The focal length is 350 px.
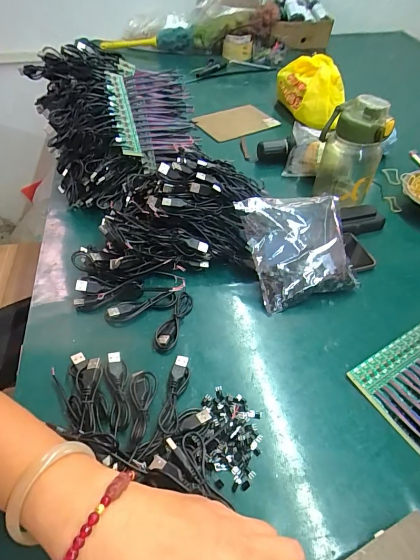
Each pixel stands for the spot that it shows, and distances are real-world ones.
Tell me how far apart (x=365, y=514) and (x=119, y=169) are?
0.532 m

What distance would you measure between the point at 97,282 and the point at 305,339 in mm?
267

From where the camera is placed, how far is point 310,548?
286 mm

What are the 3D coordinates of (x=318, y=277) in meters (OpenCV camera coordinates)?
(0.137, -0.004, 0.443)

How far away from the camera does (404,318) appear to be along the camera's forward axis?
0.447 m

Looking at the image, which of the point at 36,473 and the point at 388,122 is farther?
the point at 388,122

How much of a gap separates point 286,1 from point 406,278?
35.37 inches

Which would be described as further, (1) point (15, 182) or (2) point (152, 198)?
(1) point (15, 182)

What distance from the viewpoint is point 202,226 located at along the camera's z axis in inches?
19.12

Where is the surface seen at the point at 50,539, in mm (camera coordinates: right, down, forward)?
(-86, 140, 190)

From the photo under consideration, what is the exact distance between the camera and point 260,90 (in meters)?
1.020

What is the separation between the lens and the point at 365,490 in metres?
0.320

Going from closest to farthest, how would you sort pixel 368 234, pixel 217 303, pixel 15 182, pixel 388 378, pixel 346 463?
pixel 346 463, pixel 388 378, pixel 217 303, pixel 368 234, pixel 15 182

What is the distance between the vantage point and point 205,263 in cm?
48.6

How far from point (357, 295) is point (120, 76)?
1.732ft

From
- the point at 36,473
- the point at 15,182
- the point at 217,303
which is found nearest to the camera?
the point at 36,473

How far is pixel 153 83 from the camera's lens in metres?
0.607

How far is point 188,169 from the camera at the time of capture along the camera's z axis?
0.487m

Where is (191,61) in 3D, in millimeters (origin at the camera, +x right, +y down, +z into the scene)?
(-53, -643, 1040)

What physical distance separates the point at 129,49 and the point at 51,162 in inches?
20.31

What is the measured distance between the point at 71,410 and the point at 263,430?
0.625 feet

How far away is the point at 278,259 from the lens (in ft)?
1.481
